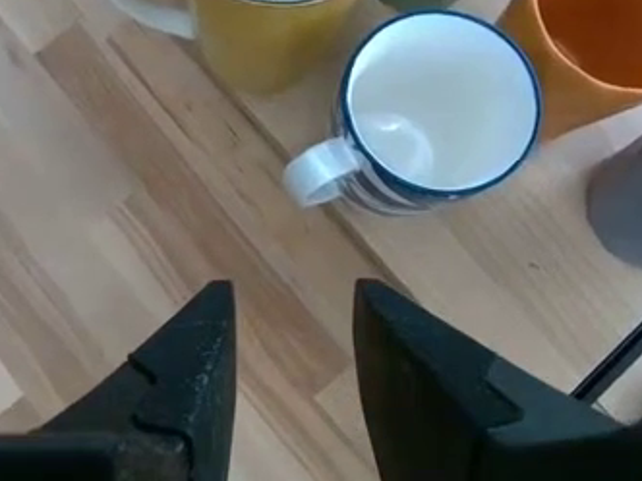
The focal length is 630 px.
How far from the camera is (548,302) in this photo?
1.239 feet

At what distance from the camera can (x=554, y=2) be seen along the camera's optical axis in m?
0.356

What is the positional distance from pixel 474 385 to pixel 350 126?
200 mm

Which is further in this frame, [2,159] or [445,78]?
[2,159]

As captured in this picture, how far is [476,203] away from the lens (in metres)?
0.380

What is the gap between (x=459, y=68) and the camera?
0.294 meters

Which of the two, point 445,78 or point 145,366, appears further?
point 445,78

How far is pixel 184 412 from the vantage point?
61 mm

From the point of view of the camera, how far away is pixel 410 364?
8.1 centimetres

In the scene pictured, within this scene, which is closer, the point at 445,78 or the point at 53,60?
the point at 445,78

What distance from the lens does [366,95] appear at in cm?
32.6

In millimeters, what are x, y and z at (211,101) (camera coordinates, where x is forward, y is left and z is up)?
(409, 73, 93)

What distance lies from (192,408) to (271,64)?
0.908 feet

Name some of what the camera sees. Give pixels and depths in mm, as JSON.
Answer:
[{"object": "white blue-rimmed mug", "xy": [439, 103], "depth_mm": 330}]

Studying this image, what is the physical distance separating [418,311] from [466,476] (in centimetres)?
2.9

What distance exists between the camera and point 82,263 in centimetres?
37.8

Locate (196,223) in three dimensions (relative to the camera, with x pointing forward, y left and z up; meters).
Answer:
(0.394, 0.080, 0.011)

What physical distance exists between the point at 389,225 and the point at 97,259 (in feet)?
0.590
